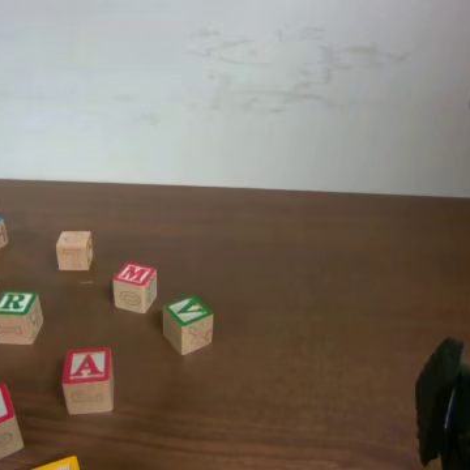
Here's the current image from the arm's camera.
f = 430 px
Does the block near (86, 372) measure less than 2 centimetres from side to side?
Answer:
No.
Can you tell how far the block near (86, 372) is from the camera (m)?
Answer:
Looks like 0.278 metres.
